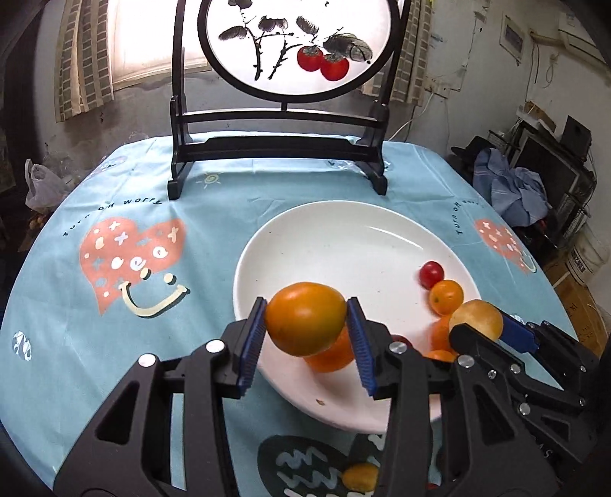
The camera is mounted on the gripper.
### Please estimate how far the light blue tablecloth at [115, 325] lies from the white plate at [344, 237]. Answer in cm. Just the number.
27.0

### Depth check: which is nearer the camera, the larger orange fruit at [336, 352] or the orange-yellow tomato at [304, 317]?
orange-yellow tomato

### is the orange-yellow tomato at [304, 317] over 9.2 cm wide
no

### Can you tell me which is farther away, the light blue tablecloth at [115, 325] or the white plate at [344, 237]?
white plate

